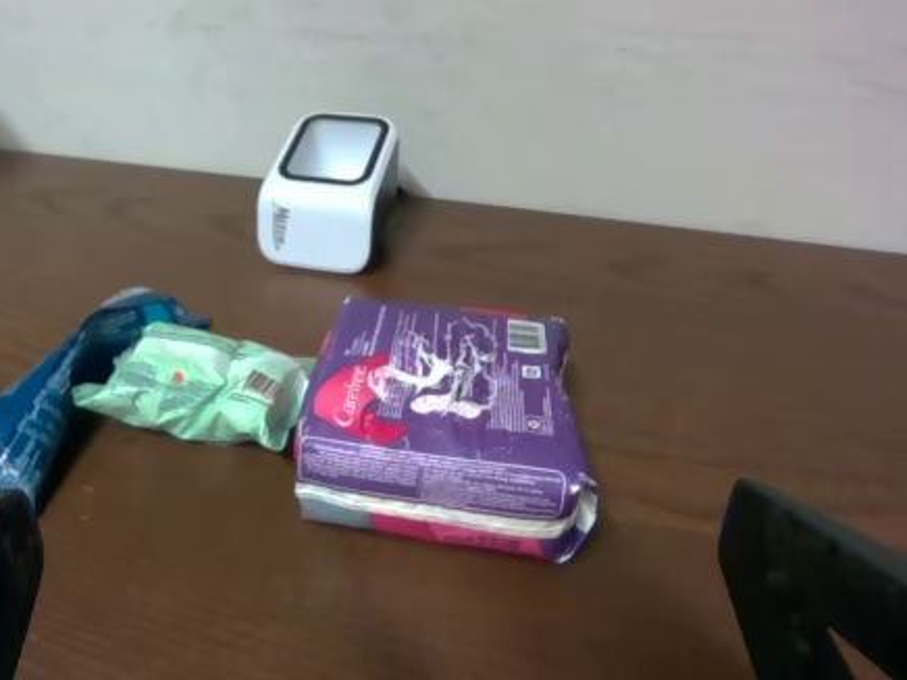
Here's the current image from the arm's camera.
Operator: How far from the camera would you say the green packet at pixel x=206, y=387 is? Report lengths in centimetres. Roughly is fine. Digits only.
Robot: 34
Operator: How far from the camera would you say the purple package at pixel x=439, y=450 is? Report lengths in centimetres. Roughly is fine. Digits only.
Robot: 27
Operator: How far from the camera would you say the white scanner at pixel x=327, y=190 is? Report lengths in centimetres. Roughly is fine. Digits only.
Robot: 48
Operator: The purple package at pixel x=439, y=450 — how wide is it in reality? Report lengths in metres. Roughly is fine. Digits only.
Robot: 0.11
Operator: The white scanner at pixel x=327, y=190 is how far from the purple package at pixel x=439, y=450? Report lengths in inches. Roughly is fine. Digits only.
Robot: 10
